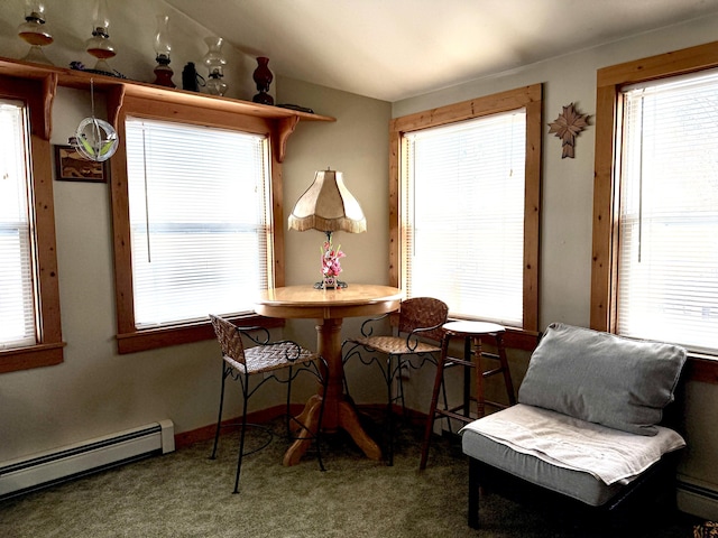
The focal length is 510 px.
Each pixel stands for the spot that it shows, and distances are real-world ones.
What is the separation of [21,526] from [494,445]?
7.04 feet

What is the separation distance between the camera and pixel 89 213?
2760 millimetres

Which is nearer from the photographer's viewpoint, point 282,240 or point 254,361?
point 254,361

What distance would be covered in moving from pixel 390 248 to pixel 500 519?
1.98 meters

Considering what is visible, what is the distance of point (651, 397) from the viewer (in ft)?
6.91

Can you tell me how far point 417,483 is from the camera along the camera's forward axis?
2.65 metres

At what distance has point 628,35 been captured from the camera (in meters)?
2.45

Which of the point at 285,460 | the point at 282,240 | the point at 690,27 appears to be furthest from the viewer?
the point at 282,240

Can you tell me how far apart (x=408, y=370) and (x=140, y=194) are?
83.0 inches

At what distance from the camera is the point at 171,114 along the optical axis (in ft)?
9.80

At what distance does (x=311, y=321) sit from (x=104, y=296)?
1325 mm

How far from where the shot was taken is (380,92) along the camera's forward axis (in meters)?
3.54

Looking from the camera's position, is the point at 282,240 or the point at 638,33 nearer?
the point at 638,33

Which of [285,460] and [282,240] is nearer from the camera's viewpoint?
[285,460]

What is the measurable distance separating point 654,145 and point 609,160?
20cm

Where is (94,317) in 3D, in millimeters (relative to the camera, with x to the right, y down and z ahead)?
(-1466, 271, 2803)

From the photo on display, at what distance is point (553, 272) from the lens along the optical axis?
110 inches

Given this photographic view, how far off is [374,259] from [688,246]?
197 cm

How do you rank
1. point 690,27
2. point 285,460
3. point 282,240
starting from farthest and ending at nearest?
point 282,240, point 285,460, point 690,27

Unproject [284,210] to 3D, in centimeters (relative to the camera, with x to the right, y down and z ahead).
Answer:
(-51, -40, 347)

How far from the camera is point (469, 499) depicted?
2.26m

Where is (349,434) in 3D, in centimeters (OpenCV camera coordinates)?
(-6, 101, 310)

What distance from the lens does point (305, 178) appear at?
3.53 meters
